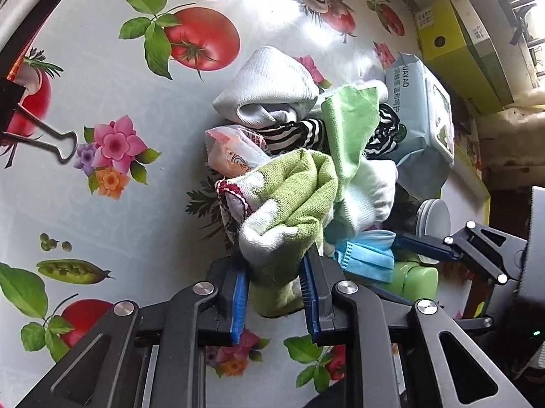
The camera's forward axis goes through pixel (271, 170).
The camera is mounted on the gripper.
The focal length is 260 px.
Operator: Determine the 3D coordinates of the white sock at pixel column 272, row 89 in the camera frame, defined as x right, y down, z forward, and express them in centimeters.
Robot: (0.0, -5.2, 16.4)
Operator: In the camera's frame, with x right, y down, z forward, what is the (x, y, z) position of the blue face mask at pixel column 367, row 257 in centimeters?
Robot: (8.5, 7.7, 21.4)
